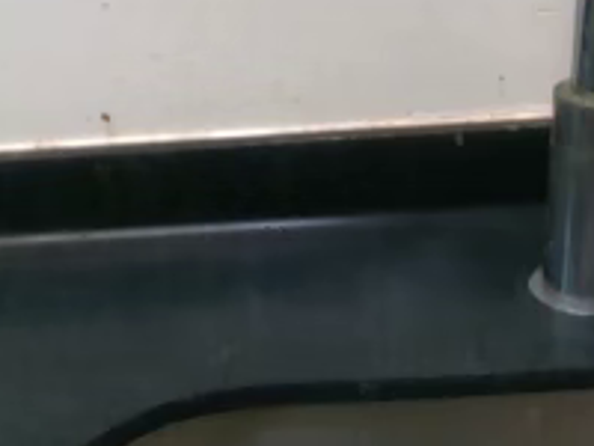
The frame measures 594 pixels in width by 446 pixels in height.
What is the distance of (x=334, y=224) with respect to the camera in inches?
19.93

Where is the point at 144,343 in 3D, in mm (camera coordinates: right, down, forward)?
(-67, 52, 427)

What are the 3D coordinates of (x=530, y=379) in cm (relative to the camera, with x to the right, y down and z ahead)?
(9.1, 6.1, 38.0)

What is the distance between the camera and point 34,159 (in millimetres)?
499

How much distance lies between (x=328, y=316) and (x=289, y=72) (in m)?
0.13

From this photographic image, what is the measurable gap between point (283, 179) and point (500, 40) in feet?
0.43

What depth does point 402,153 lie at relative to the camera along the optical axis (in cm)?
49.4

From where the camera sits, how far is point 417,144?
492 mm

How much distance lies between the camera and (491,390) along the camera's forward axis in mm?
378

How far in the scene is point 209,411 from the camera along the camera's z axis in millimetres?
378

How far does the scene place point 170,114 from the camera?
0.50 meters

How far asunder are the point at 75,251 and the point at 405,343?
0.19m

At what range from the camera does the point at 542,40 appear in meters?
0.49

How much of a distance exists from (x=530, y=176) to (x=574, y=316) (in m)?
0.10

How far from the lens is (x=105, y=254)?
0.50 meters

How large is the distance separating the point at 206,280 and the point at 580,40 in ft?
0.66

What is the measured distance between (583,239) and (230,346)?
156 mm

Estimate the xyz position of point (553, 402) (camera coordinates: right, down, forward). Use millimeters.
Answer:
(100, 70, 378)
